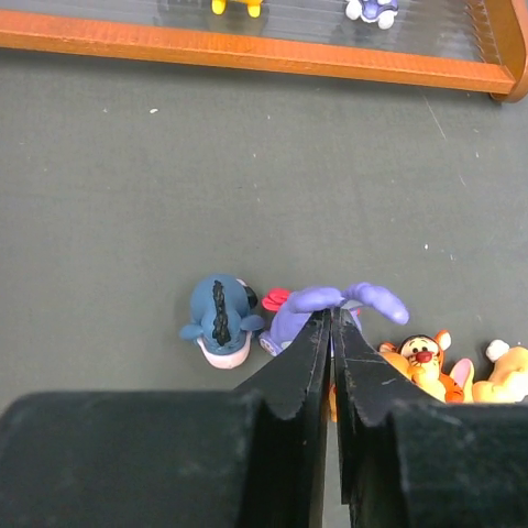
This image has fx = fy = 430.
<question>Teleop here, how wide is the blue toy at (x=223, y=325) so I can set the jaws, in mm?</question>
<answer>approximately 28 millimetres</answer>
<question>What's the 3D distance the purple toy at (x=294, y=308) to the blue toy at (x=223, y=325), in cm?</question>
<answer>approximately 2.8 centimetres</answer>
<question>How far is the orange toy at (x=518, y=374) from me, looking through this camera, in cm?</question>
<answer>approximately 20.7 centimetres</answer>
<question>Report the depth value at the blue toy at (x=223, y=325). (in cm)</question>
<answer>approximately 16.4 centimetres</answer>
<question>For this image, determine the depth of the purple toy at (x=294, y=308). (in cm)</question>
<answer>approximately 16.0 centimetres</answer>
